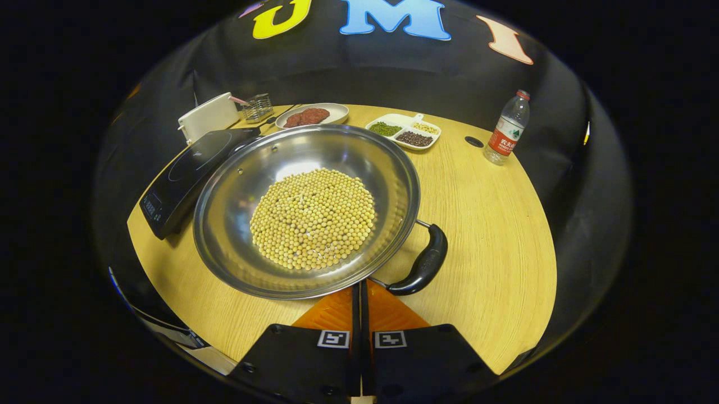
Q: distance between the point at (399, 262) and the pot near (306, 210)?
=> Taking depth into account, the point at (399, 262) and the pot near (306, 210) are 13.9 centimeters apart.
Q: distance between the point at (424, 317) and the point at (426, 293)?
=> Taking depth into account, the point at (424, 317) and the point at (426, 293) are 3.2 centimeters apart.
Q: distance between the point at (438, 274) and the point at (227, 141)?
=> Taking depth into account, the point at (438, 274) and the point at (227, 141) are 49.4 centimeters apart.
